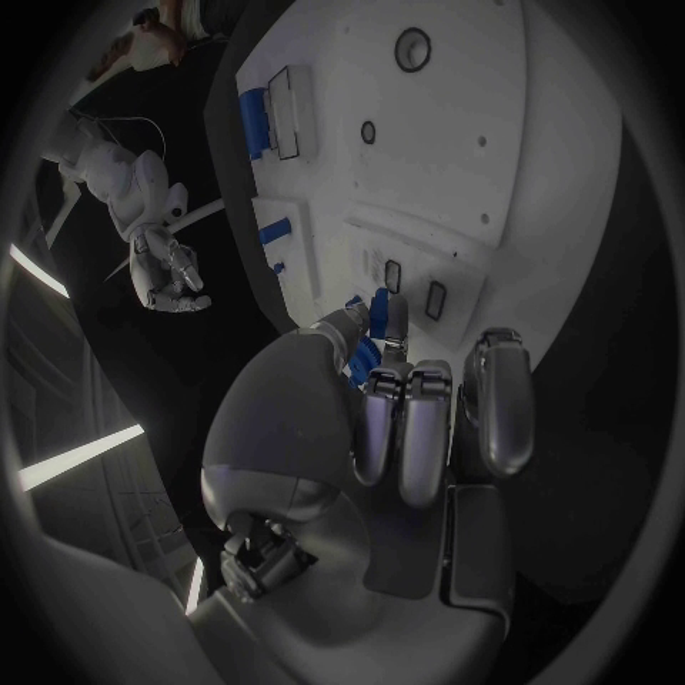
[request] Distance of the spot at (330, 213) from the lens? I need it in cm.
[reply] about 17.0 centimeters
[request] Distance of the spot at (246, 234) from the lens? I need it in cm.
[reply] about 43.0 centimeters
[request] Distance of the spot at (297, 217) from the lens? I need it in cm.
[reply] about 19.3 centimeters
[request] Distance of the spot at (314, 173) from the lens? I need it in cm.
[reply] about 15.7 centimeters
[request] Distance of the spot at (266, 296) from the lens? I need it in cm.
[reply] about 53.4 centimeters
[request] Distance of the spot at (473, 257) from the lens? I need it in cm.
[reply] about 9.6 centimeters
